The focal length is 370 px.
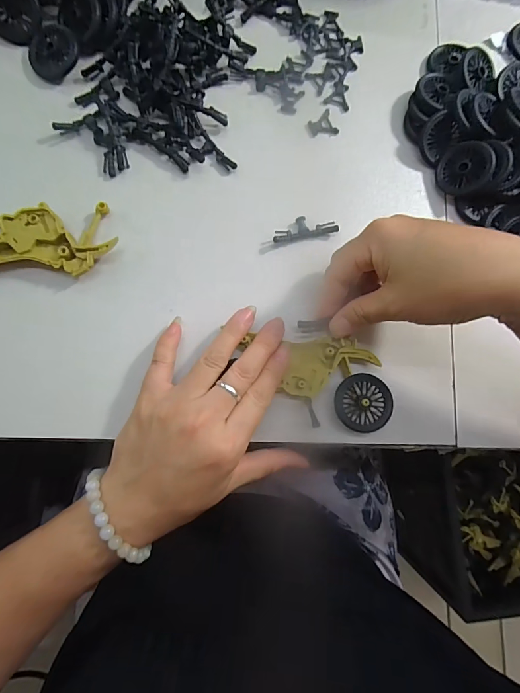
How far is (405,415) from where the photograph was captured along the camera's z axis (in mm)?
266

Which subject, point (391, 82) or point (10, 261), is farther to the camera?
point (391, 82)

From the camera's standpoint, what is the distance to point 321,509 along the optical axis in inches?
16.02

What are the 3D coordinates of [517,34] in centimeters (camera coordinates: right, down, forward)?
(21.6, -26.3, 31.0)

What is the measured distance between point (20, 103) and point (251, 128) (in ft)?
0.550

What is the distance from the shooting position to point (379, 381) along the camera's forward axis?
24.9cm

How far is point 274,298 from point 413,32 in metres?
0.260

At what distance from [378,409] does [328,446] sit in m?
0.207

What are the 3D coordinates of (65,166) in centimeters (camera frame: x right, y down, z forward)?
(-13.7, -12.7, 26.1)

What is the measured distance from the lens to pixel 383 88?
29.6 cm

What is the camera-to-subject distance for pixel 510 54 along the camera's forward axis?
0.311 m

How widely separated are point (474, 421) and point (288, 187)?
219mm

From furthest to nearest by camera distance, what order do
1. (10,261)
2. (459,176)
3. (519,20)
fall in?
(519,20) → (459,176) → (10,261)

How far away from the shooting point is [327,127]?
0.937ft

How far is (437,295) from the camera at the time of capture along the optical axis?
0.185 m

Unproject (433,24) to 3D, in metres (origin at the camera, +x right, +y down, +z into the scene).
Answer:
(0.145, -0.270, 0.310)

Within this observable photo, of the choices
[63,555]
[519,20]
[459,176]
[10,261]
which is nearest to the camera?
[63,555]

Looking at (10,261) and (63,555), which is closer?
(63,555)

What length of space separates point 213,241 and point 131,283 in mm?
65

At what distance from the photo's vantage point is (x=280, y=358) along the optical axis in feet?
0.793

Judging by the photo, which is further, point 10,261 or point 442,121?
point 442,121

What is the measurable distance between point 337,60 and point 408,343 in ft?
0.761

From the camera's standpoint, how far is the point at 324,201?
0.275m
